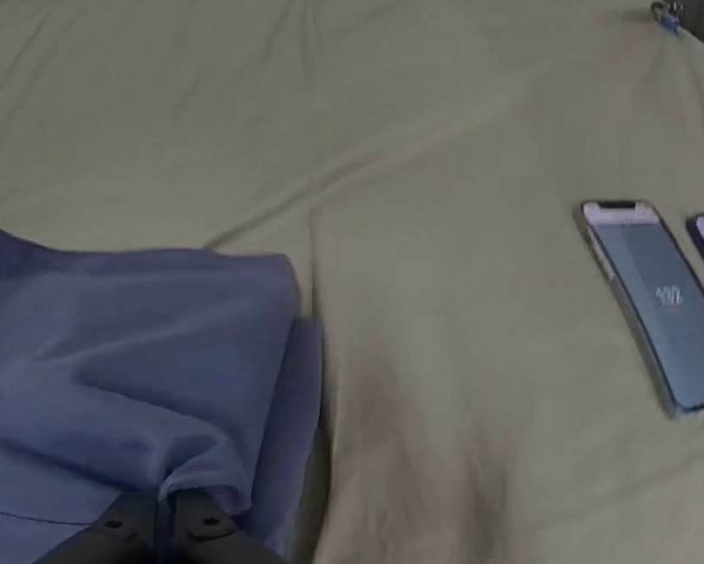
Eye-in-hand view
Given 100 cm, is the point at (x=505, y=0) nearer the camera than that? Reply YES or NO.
YES

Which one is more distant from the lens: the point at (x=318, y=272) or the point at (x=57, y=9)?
the point at (x=57, y=9)

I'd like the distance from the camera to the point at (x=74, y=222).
26.8 cm

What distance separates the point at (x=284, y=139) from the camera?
33.2 cm

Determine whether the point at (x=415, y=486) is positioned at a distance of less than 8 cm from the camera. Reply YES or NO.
NO

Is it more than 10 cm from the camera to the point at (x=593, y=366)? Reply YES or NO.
YES

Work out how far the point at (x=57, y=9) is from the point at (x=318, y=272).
60.2 cm

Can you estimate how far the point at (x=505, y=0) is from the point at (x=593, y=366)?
45.6 cm

